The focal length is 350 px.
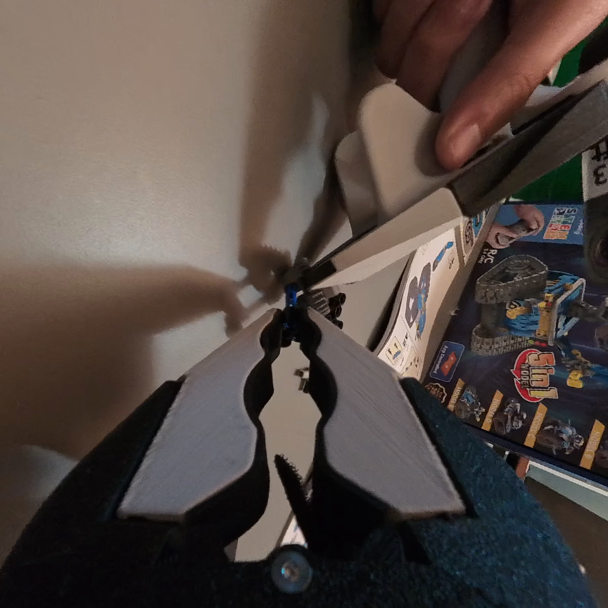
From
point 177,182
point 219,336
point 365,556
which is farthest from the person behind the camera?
point 219,336

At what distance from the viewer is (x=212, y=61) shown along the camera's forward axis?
12.7 centimetres

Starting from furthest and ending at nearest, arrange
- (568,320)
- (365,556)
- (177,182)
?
(568,320) → (177,182) → (365,556)

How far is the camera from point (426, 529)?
0.057 m

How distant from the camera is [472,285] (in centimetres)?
48.6

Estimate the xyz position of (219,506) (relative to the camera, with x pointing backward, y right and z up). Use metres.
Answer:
(-0.062, -0.016, -0.038)

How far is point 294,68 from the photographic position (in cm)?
15.7

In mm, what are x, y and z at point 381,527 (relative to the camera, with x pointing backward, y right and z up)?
(-57, 13, -39)

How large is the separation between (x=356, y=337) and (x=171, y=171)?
0.588 feet

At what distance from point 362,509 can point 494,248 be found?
0.512m

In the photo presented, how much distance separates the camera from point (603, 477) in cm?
31.7

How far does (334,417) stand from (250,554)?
198 millimetres

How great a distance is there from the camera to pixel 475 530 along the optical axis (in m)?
0.057

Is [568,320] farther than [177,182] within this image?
Yes

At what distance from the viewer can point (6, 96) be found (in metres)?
0.086

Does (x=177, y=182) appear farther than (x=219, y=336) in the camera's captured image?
No

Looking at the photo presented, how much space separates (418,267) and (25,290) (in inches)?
11.25

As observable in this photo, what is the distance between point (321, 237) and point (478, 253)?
377mm

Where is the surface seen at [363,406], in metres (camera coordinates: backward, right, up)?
(-0.084, 0.014, -0.026)

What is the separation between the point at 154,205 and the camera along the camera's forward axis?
11.9cm

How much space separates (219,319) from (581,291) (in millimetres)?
439

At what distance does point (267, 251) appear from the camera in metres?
0.166
